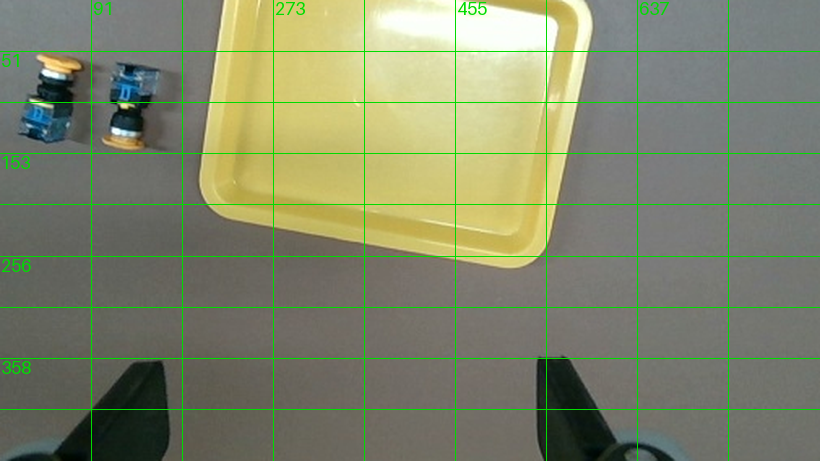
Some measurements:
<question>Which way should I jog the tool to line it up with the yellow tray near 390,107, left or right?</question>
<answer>right</answer>
